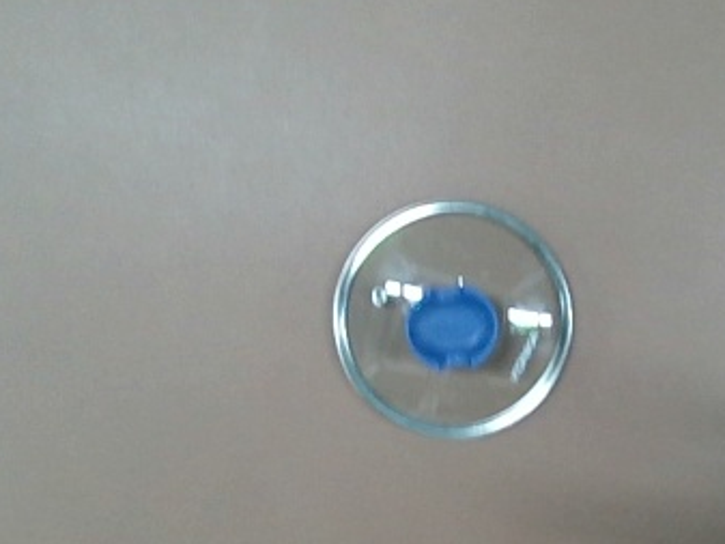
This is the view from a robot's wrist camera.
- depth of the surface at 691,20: 22.8 in
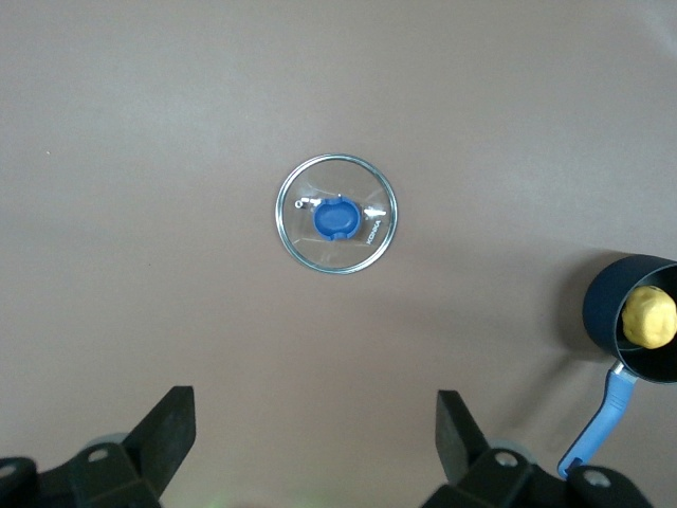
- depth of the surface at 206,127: 22.3 in
